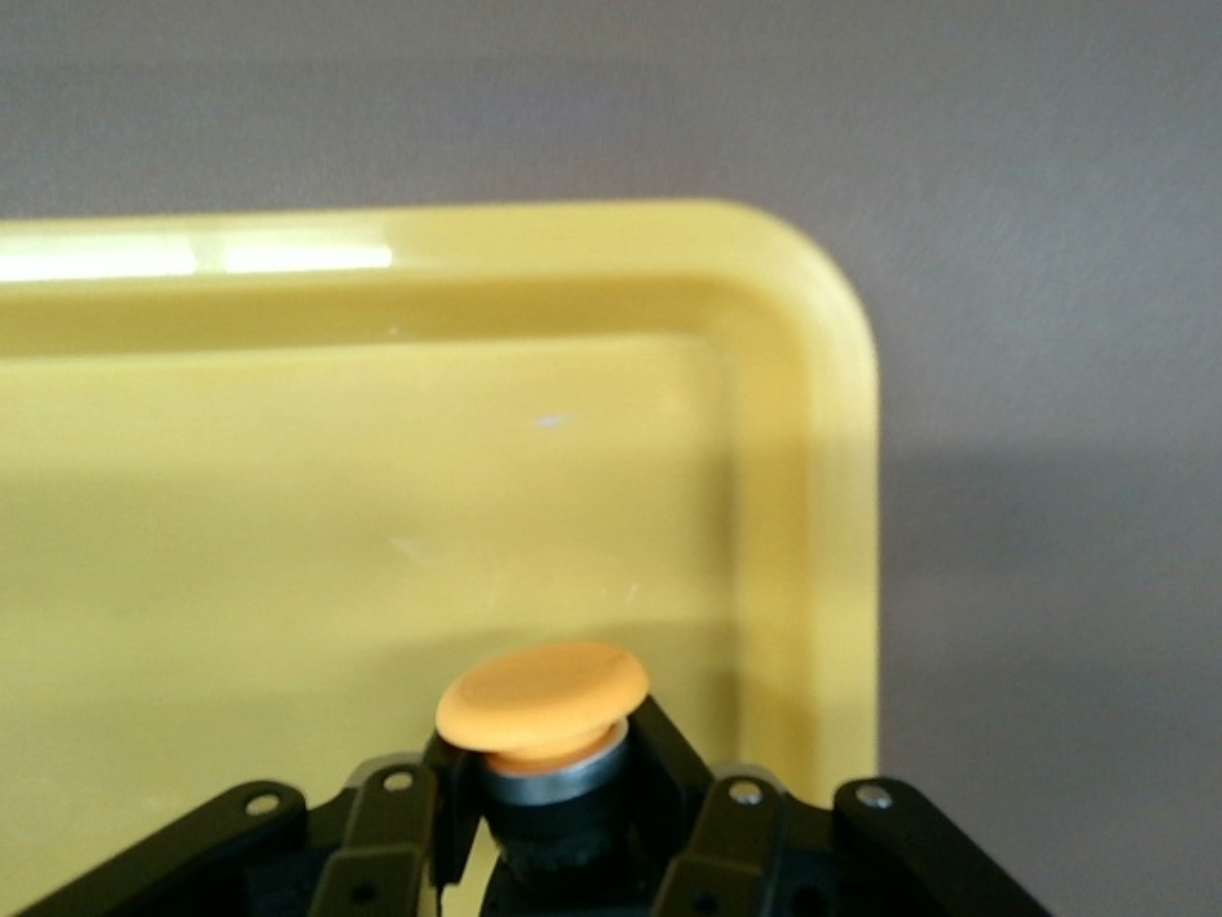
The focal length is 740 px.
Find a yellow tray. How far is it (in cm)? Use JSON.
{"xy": [329, 459], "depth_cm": 17.2}
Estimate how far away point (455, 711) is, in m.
0.130
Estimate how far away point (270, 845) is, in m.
0.103
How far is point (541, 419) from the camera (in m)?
0.174
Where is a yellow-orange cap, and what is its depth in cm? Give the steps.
Pixel: (537, 707)
Edge pixels: (436, 723), (645, 691)
Size in the image = √((645 - 436)² + (723 - 691)²) = 211 px
Physical size ≈ 3.8 cm
Depth = focal length × physical size / size in the image = 740 × 3.8 / 211 = 13.3 cm
